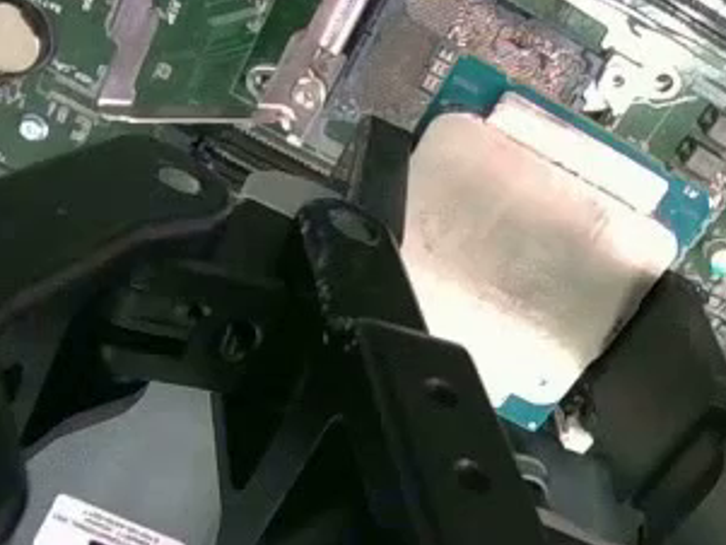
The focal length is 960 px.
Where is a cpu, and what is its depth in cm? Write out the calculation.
Pixel: (534, 252)
Endpoints: (414, 148), (626, 318)
Size in pixels = sqrt((626 - 414)**2 + (318 - 148)**2) = 272 px
Actual size ~ 4.4 cm
Distance from the camera = focal length * actual size / size in pixels = 960 * 4.4 / 272 = 15.5 cm
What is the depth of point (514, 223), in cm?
14.5
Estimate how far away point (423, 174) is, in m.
0.142
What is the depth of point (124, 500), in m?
0.215
